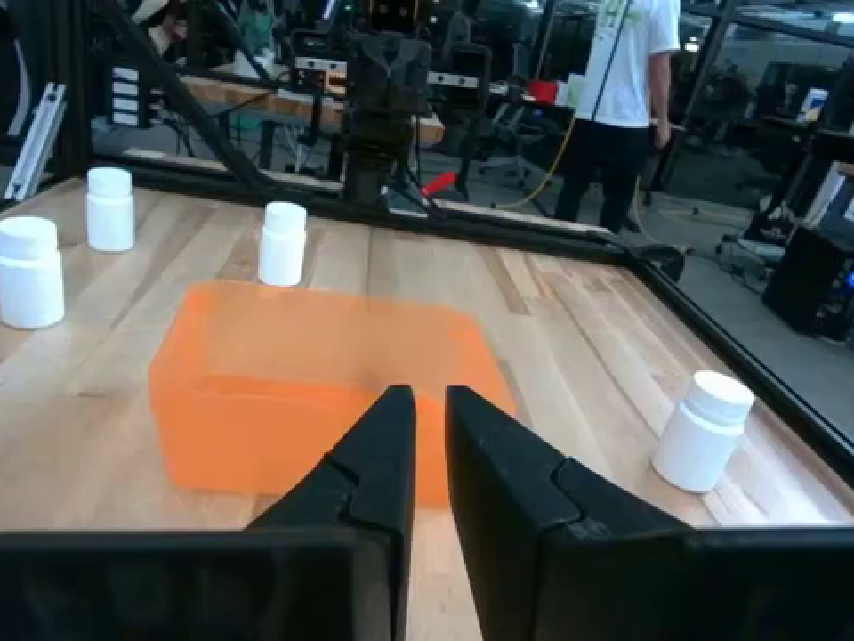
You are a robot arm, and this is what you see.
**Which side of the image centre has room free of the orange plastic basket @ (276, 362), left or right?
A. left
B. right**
B

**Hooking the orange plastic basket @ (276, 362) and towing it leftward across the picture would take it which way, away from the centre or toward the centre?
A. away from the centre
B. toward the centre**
A

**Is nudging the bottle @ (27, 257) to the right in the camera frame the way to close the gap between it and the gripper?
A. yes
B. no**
A

